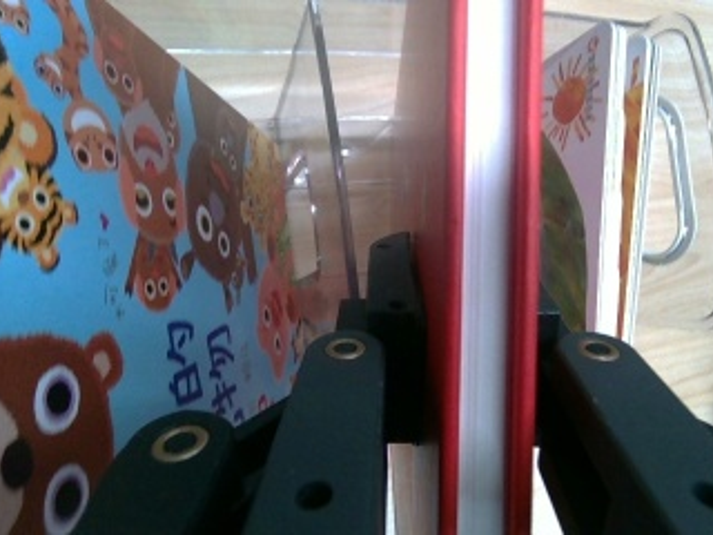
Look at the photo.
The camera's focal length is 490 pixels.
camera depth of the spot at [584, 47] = 8 inches
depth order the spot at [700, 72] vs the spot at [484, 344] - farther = the spot at [700, 72]
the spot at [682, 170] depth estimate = 8 inches
